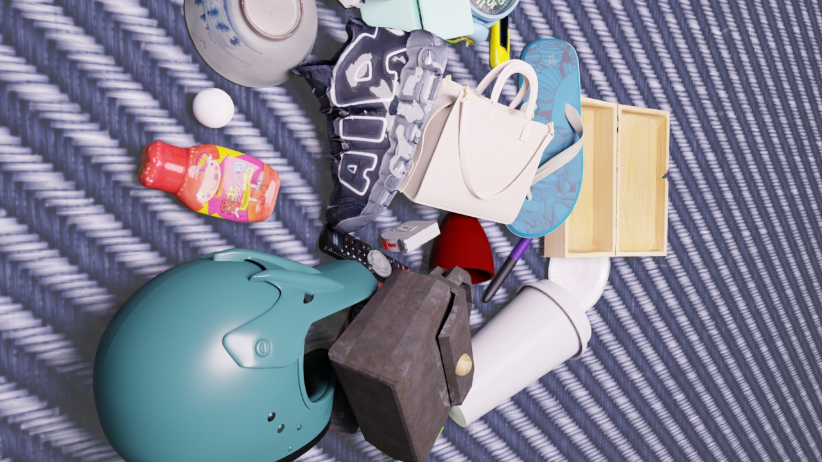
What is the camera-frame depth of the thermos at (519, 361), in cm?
83.4
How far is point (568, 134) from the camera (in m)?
0.816
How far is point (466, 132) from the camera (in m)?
0.692
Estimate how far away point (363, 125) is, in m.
0.610
